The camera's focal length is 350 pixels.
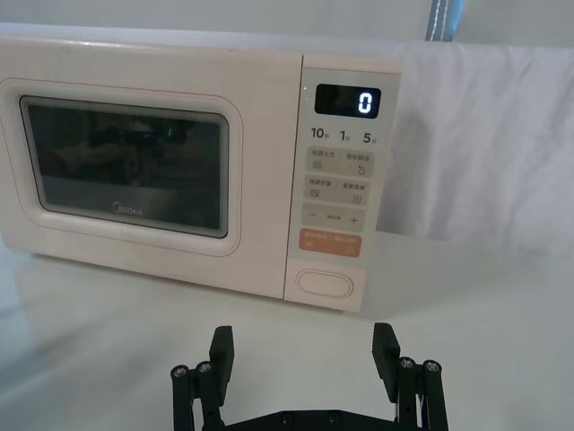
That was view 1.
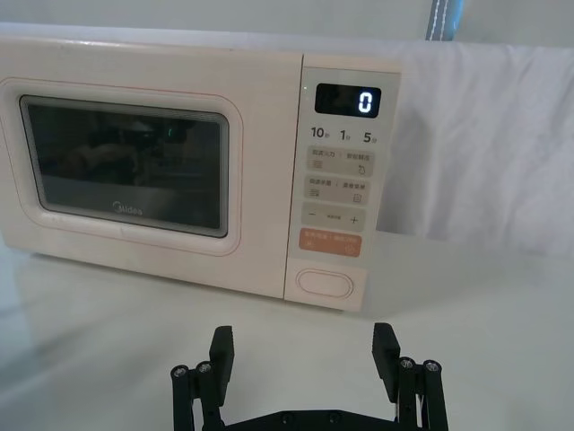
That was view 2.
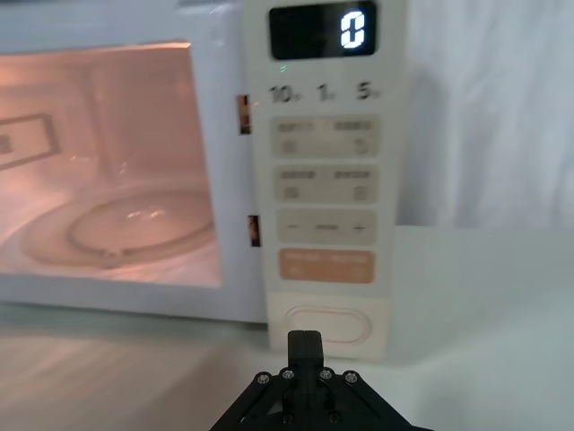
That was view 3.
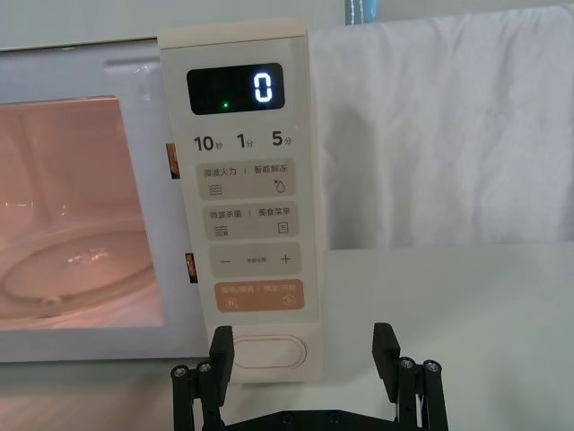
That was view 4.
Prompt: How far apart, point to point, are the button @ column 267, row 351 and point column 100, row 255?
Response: The distance of the button @ column 267, row 351 from point column 100, row 255 is about 26.5 cm.

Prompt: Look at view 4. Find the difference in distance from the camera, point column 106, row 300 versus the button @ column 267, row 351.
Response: Along the optical axis, point column 106, row 300 lies beyond the button @ column 267, row 351 by 7.4 cm.

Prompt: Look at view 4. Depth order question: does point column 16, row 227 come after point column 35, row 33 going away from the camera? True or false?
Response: false

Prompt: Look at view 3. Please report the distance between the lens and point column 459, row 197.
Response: Point column 459, row 197 appears at a camera distance of 52.1 cm.

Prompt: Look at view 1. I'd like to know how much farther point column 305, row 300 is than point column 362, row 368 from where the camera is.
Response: Along the optical axis, point column 305, row 300 is offset behind point column 362, row 368 by 5.4 cm.

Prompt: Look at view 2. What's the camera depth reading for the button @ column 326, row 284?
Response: Measured from the camera, the button @ column 326, row 284 is 35.6 cm away.

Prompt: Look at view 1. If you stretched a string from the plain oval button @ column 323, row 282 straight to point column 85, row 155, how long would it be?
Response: Point column 85, row 155 lies at a distance from the plain oval button @ column 323, row 282 of about 27.5 cm.

